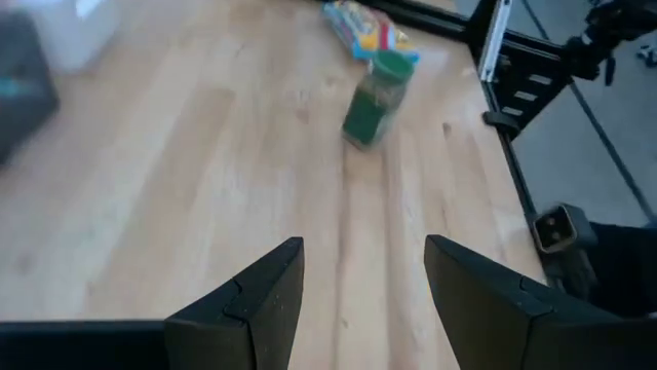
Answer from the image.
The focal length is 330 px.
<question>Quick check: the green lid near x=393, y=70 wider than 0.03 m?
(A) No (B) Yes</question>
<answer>B</answer>
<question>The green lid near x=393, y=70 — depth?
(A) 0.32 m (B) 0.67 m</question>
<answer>A</answer>
